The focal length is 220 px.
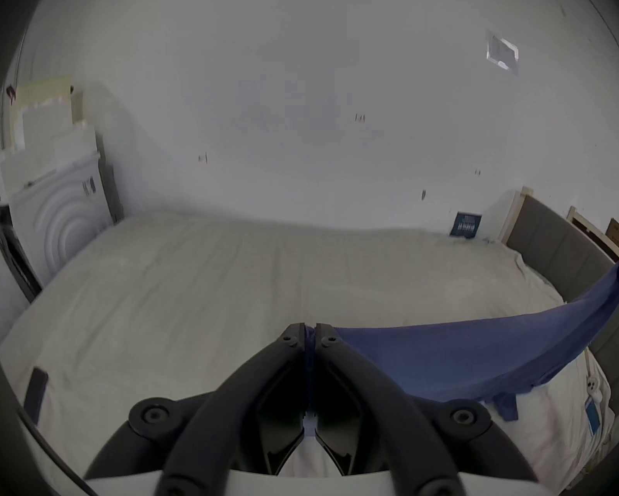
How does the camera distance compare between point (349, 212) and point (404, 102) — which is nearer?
point (404, 102)

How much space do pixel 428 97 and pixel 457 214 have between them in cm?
57.4

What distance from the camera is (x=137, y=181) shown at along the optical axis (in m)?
0.89

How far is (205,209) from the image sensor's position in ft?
3.15

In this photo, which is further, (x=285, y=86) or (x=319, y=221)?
(x=319, y=221)

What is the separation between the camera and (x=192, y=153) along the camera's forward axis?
812mm

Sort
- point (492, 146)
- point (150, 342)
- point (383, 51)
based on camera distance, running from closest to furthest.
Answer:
point (150, 342) < point (383, 51) < point (492, 146)

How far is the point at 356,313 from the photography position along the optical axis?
0.54 m

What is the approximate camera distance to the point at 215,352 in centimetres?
41.1

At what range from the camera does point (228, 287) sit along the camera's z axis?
58.0 centimetres

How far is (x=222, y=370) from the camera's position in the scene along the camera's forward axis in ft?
1.25

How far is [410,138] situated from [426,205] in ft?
1.06

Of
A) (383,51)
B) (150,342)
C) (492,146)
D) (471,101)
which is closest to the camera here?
(150,342)

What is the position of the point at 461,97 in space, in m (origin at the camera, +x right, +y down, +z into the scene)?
(0.635, -0.607, 0.620)

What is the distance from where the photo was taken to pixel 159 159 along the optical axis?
0.82m

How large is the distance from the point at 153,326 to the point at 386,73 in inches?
42.96

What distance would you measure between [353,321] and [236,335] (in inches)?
11.01

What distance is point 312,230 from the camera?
2.925 ft

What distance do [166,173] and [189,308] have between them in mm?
730

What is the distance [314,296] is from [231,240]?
0.39m

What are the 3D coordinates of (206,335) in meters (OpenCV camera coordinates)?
(-0.233, 0.201, 0.442)

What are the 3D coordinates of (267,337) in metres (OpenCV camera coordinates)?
(-0.093, 0.201, 0.461)

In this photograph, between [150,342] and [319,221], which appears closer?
[150,342]
